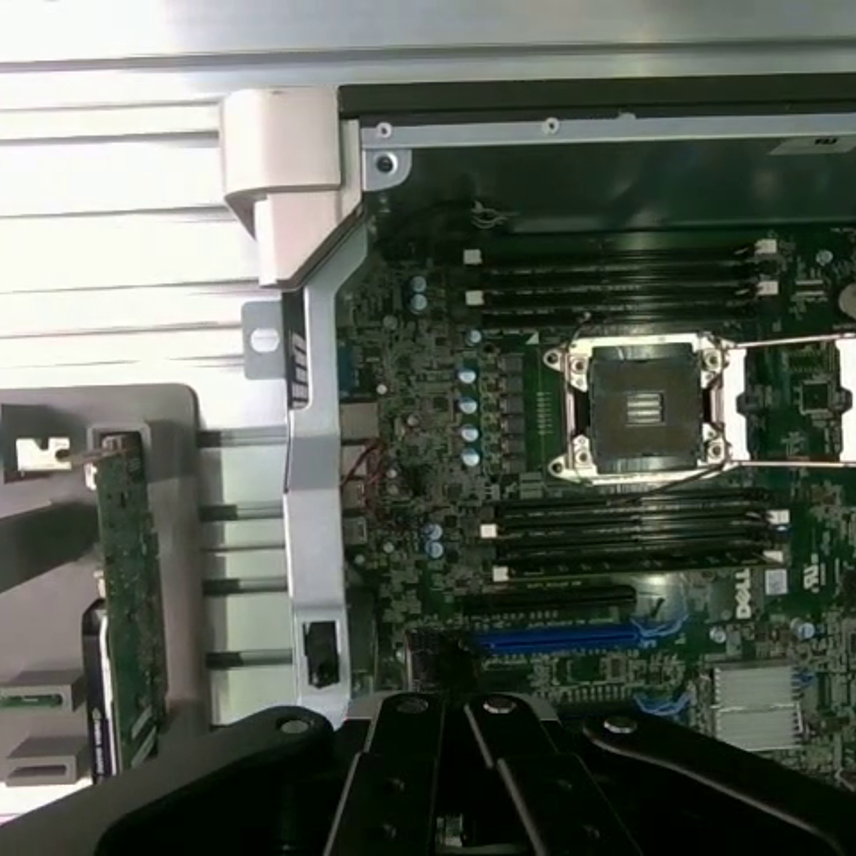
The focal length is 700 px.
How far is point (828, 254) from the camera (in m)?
0.361
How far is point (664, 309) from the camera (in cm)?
35.9
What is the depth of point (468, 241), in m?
0.348
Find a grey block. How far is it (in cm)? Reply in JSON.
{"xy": [41, 758], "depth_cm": 34.9}
